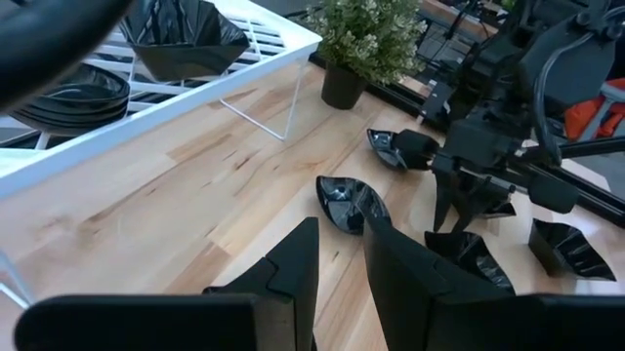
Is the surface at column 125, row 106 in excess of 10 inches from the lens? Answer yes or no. No
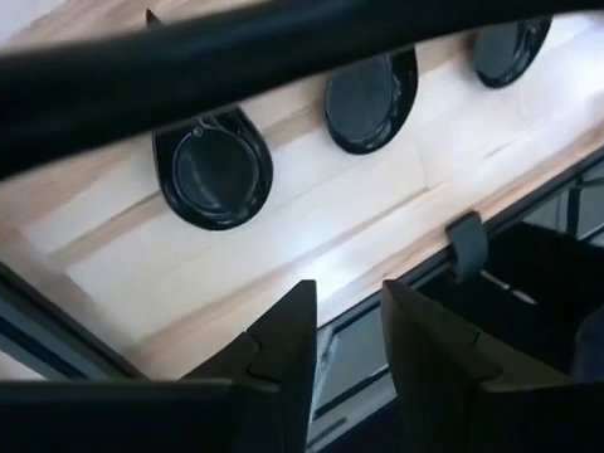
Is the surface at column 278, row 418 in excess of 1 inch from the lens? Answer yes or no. Yes
